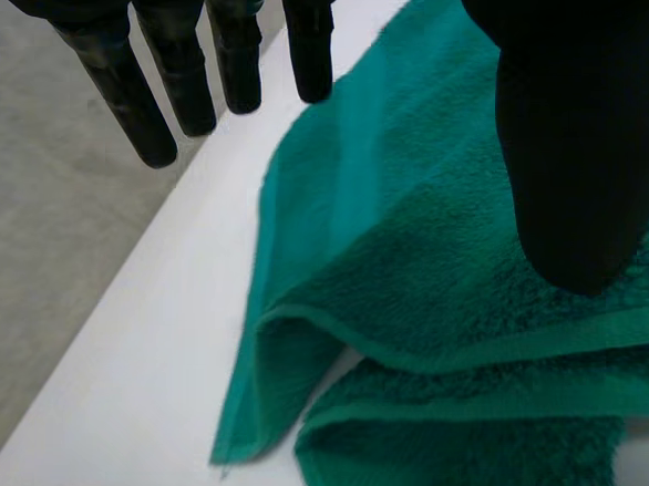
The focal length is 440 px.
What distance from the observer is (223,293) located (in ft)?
1.069

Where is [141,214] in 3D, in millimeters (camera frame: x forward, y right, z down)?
(616, -262, -41)

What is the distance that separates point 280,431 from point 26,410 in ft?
1.519

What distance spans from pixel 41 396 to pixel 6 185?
0.255 metres

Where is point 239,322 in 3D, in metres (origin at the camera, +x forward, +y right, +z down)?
(0.287, -0.056, 0.053)

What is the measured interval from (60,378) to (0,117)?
12.50 inches

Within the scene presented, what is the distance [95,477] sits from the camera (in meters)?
0.296

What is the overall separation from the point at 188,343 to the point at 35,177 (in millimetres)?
370

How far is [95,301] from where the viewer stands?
56.7 centimetres

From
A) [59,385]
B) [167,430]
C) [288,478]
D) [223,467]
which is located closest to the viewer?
[288,478]

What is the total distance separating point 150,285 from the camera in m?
0.455

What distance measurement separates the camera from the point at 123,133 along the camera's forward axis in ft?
1.989

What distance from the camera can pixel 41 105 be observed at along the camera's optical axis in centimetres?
54.1

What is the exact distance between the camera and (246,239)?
13.93 inches

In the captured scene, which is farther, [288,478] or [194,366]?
[194,366]

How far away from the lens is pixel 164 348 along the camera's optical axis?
342 mm

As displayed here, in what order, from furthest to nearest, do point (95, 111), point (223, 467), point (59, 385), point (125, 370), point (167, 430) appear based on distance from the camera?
point (95, 111) → point (59, 385) → point (125, 370) → point (167, 430) → point (223, 467)

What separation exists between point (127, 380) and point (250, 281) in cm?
14.6

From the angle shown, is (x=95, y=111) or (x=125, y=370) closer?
(x=125, y=370)

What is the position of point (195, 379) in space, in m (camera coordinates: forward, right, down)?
(0.283, -0.085, 0.089)

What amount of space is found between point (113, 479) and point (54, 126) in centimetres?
45.7

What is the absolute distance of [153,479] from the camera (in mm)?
250
